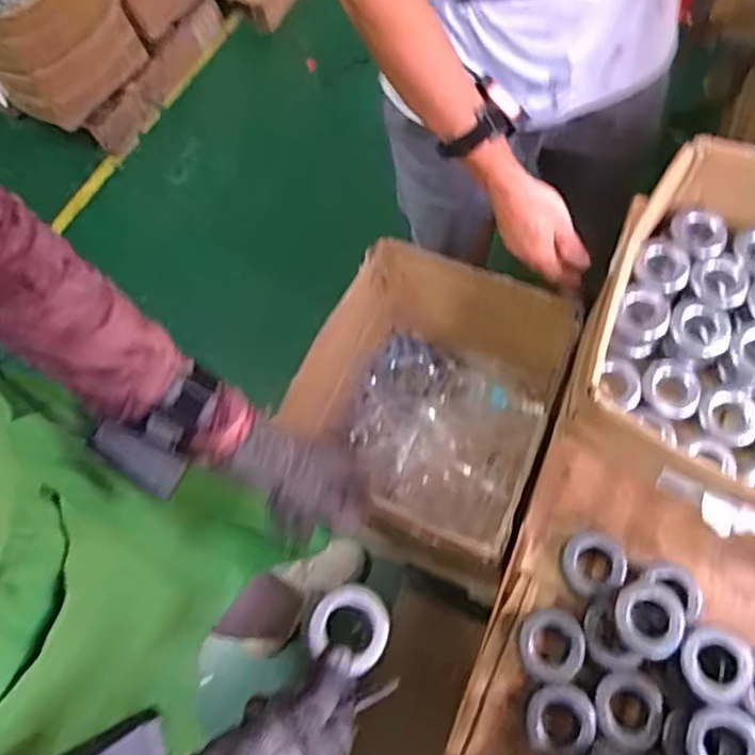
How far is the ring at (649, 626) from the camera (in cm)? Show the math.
Edges: (649, 580), (650, 661)
Real span ≈ 7.3 cm
Span in pixels = √((650 − 649)² + (661 − 580)²) = 81 px
Focal length ≈ 670 px
Distance = focal length × real span / span in pixels = 670 × 7.3 / 81 = 60.4 cm
